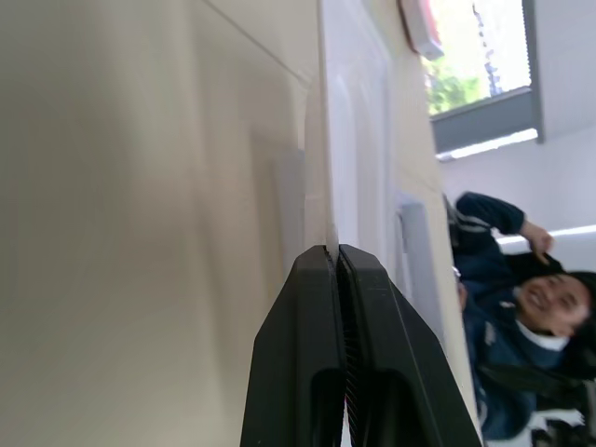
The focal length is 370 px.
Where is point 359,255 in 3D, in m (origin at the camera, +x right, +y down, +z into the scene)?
(0.014, 0.007, 0.086)

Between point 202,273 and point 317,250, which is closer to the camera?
point 317,250

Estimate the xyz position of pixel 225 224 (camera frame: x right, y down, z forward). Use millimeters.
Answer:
(-33, 0, 167)

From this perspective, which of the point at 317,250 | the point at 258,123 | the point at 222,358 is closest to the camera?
the point at 317,250

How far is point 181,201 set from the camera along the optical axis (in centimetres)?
14.8

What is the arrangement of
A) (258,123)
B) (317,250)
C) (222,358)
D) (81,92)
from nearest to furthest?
(317,250) < (81,92) < (222,358) < (258,123)

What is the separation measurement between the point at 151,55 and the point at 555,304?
1.145 meters

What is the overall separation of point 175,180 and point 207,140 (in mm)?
29

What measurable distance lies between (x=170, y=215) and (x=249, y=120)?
3.02 inches

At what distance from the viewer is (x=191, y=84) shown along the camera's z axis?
16.3 cm

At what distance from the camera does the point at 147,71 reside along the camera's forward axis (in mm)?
144

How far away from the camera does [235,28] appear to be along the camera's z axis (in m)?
0.196

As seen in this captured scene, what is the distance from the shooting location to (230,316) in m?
0.160

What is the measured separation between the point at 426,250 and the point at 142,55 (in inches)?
12.51

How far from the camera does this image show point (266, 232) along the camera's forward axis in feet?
0.626

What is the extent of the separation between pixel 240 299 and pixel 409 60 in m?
0.511

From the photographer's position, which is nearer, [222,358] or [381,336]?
[381,336]

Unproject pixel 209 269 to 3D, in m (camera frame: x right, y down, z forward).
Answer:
(-0.037, 0.018, 0.154)

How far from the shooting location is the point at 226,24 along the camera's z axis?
0.191 metres

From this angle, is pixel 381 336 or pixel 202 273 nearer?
pixel 381 336

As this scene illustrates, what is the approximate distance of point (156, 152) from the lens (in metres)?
0.142

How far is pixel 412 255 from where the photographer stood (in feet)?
1.241
